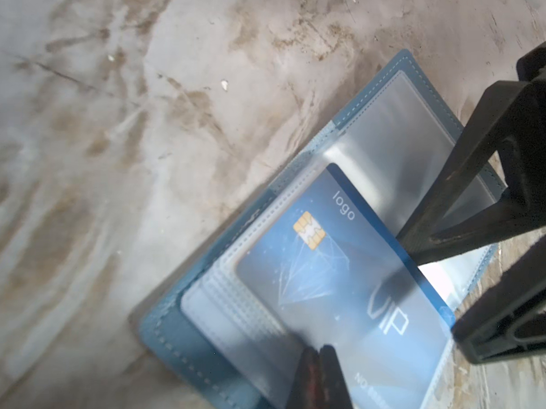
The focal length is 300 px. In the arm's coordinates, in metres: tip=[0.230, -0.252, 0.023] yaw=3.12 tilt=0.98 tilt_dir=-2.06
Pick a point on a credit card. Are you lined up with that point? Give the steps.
Credit card: at (340, 284)
Going straight down, the gripper lands at: (302, 359)
Gap right in the image ≈ 0.007 m
Gap up in the image ≈ 0.022 m
Image right, in the arm's axes = (cos(yaw), sin(yaw)) = (cos(3.12), sin(3.12)) = (-1.000, 0.022)
Image up, in the arm's axes = (-sin(yaw), cos(yaw)) = (-0.022, -1.000)
Move = gap right × image right + gap up × image up = 0.007 × (-1.000, 0.022) + 0.022 × (-0.022, -1.000) = (-0.007, -0.022) m
Target = tip + move = (0.230, -0.252) + (-0.007, -0.022) = (0.223, -0.274) m
Length of the move = √((-0.007)² + (-0.022)²) = 0.023 m
Lined up (within 0.02 m)? 0.023 ≥ 0.02, so no
